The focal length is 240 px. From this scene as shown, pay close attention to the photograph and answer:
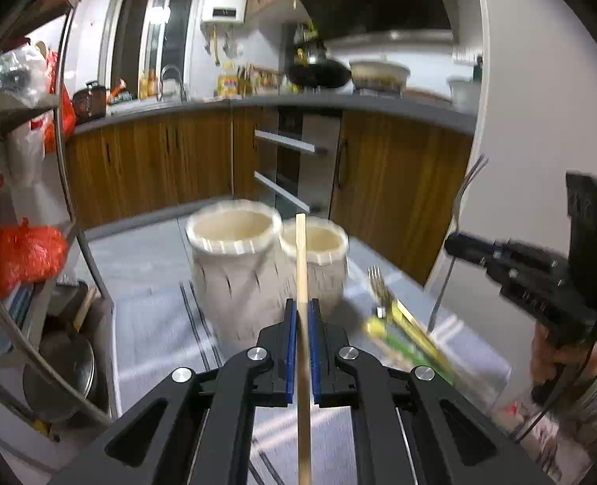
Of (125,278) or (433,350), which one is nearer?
(433,350)

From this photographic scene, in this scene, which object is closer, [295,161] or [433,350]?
[433,350]

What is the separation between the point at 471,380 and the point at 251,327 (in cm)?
26.7

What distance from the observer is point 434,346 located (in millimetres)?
244

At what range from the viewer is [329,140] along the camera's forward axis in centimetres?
69.7

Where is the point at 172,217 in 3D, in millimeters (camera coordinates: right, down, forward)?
(-886, -178, 1524)

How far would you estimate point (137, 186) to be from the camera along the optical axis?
1.276m

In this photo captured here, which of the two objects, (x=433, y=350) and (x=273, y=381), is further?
(x=433, y=350)

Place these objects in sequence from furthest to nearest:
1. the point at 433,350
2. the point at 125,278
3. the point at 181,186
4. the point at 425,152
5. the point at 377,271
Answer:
the point at 181,186
the point at 125,278
the point at 425,152
the point at 377,271
the point at 433,350

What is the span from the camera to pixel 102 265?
1.051 m

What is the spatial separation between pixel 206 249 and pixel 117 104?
81.92 inches

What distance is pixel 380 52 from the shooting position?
95.1 centimetres

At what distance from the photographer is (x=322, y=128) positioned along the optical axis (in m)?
0.710

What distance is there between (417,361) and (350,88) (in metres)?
1.388

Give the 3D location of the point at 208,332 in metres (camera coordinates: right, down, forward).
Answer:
(-0.105, 0.104, 0.254)

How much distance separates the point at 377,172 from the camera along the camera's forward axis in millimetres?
577

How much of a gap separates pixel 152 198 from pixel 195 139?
47.9 centimetres

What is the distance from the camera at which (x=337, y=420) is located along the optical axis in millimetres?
177

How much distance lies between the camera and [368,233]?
0.658m

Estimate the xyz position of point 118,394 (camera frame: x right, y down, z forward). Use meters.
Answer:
(-0.187, 0.155, 0.159)

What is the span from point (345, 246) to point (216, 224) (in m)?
0.135

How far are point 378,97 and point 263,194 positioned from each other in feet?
2.764

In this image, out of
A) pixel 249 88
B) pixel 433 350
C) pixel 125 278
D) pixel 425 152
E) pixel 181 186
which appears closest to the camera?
pixel 433 350
